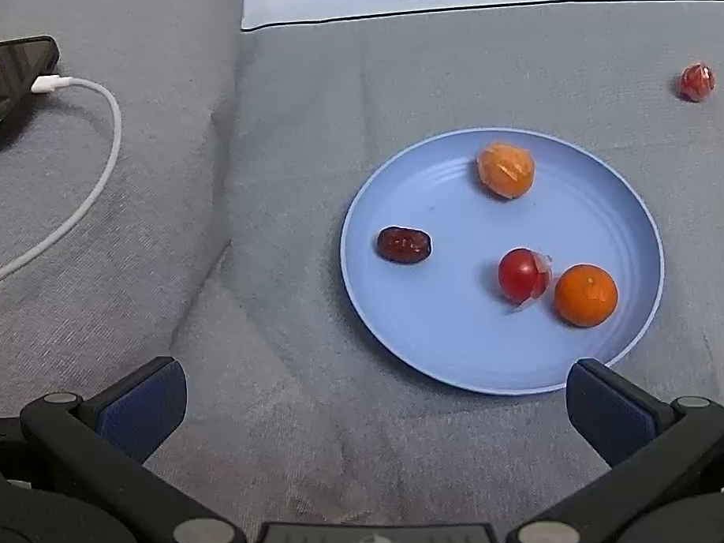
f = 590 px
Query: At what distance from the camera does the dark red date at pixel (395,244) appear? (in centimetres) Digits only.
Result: 35.4
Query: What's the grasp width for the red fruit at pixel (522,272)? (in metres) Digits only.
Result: 0.030
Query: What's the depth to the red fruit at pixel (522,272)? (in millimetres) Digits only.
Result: 322
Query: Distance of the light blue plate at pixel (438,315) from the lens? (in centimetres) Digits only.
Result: 33.8
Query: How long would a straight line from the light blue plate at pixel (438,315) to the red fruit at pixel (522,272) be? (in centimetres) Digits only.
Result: 5.5
